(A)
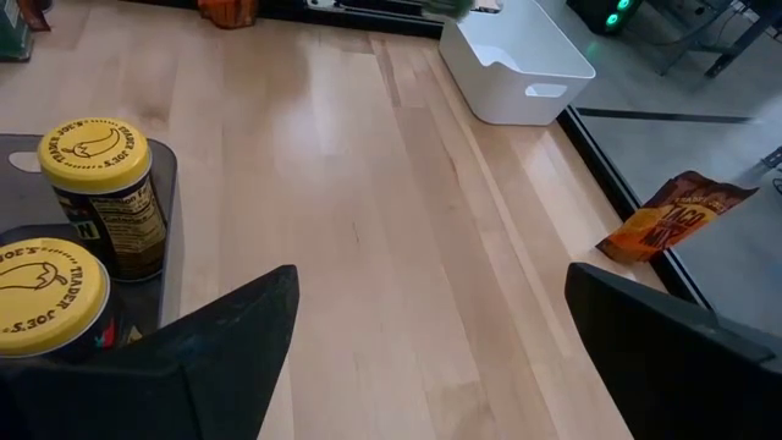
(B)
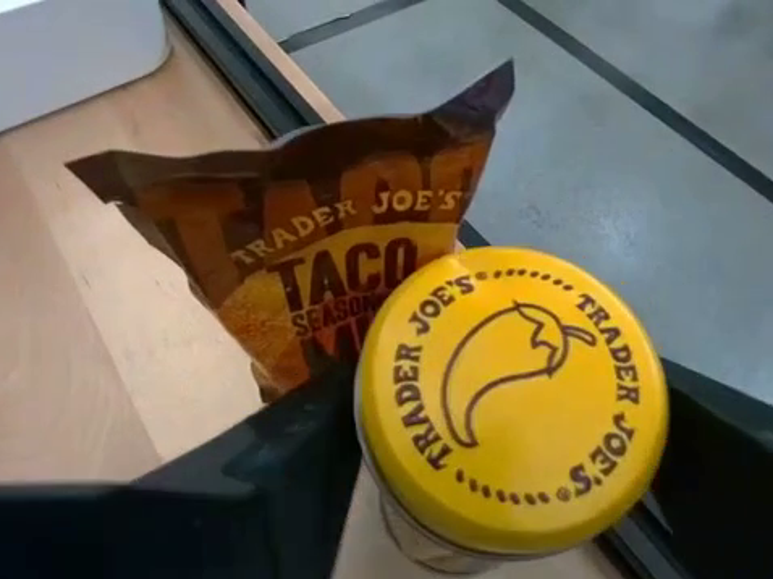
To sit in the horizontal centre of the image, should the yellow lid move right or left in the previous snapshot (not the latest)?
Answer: right
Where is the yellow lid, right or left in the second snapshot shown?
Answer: right
